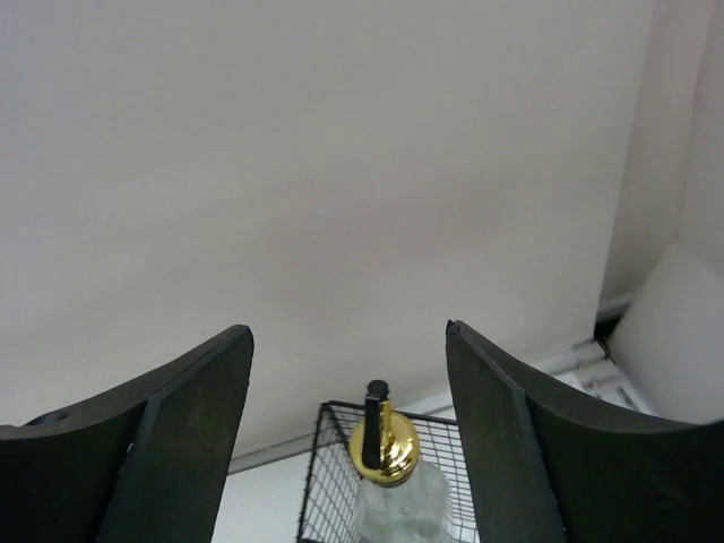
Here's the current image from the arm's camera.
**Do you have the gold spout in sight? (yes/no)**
Yes.

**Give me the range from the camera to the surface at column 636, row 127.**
Looks like 40.1 centimetres.

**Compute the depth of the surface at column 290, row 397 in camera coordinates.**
Around 52.6 centimetres.

